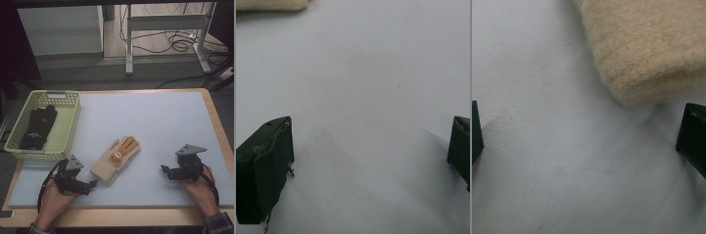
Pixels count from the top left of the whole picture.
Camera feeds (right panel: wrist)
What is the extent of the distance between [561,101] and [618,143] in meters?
0.035

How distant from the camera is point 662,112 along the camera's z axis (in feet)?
0.368

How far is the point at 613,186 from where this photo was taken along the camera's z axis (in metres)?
0.093

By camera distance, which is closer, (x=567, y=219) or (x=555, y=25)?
(x=567, y=219)

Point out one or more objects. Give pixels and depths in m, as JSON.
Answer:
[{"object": "fuzzy cuff", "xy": [676, 44], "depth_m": 0.080}]

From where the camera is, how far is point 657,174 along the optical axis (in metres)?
0.099

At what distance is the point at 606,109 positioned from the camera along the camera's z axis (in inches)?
4.28

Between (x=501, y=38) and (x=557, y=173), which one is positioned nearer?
(x=557, y=173)

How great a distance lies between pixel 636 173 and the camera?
0.097 m

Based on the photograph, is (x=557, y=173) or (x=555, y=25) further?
(x=555, y=25)

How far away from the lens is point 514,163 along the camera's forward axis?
0.091 metres

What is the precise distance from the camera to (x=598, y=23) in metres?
0.093

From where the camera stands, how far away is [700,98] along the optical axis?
119 mm

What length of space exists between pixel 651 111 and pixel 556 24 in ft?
0.254

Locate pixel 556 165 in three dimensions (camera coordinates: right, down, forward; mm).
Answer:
(-15, 22, 94)

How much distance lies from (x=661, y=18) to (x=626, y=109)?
0.144ft

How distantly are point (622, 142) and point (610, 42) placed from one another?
0.149ft

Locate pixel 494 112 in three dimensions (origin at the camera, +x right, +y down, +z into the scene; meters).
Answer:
(-0.047, -0.002, 0.100)
